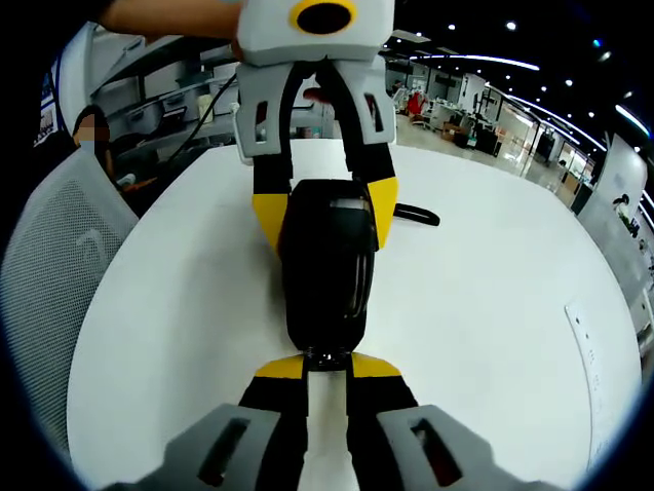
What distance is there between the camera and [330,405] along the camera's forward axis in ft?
0.340

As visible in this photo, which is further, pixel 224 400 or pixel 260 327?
pixel 260 327

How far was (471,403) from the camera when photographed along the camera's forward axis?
9.5 cm

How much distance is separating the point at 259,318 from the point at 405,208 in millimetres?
189

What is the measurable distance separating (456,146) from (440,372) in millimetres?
4702

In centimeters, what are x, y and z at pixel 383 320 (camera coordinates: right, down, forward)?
(4.1, 5.4, 14.7)

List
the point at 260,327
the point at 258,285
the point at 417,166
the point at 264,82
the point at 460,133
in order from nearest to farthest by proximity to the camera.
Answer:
the point at 264,82
the point at 260,327
the point at 258,285
the point at 417,166
the point at 460,133

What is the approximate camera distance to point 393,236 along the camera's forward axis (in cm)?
21.3

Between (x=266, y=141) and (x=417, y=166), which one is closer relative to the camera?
(x=266, y=141)

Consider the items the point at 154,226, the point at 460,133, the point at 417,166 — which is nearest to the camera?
the point at 154,226

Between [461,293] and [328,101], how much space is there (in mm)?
191

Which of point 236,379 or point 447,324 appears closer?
point 236,379

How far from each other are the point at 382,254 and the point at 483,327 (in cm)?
11.5

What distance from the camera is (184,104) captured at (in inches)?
33.53

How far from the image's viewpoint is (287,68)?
3.60 inches

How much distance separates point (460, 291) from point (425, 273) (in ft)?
0.123

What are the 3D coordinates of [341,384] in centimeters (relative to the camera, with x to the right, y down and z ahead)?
(0.8, 8.5, 11.3)

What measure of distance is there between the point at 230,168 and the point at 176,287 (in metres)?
0.234

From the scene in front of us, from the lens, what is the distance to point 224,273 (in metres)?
0.171

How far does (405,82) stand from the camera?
423.3 centimetres

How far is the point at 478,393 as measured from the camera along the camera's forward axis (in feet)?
0.324

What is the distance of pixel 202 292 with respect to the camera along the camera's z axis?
0.509 feet

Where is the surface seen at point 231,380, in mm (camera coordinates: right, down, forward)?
(-61, 85, 109)
